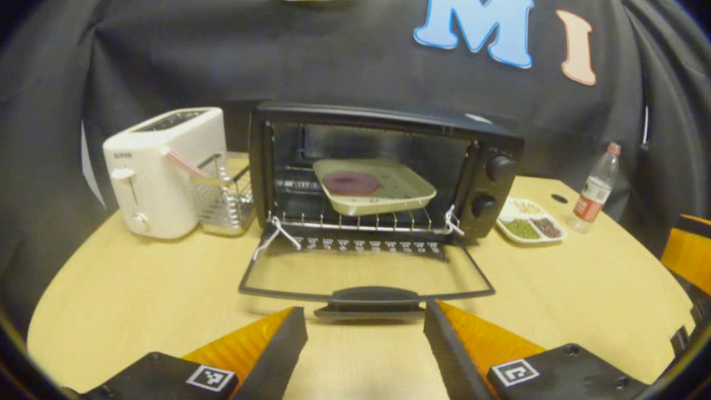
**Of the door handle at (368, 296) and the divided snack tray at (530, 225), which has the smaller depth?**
the door handle

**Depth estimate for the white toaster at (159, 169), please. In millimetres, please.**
about 273 millimetres

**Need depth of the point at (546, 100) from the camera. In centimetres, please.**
about 59.2 centimetres

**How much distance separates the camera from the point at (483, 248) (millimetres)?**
about 395 millimetres

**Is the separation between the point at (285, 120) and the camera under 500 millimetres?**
yes

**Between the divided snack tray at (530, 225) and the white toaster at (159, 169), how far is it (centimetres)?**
about 62.0 centimetres

